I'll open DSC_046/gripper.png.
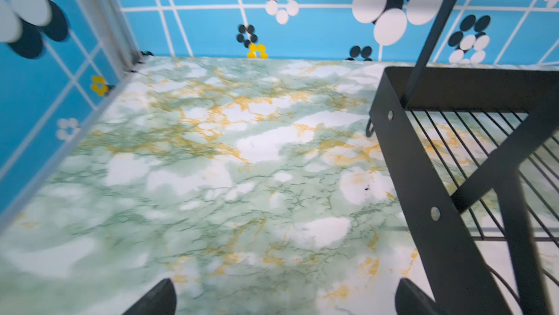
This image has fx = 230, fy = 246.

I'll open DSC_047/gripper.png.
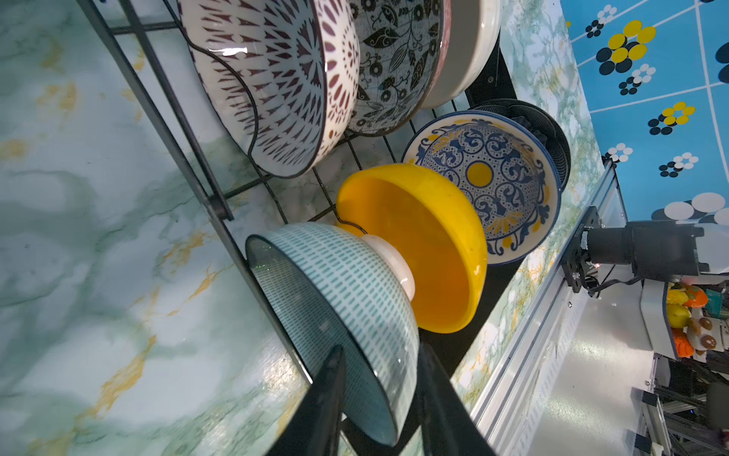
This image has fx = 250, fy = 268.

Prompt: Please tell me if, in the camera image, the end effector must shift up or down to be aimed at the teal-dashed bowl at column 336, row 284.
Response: up

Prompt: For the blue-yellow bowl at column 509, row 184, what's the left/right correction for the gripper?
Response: right 11.6 cm

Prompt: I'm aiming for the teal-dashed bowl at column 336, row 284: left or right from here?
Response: left

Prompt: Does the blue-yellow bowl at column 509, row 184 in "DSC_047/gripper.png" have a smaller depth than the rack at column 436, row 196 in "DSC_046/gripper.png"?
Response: no

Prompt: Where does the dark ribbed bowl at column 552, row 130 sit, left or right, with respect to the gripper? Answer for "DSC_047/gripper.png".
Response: right

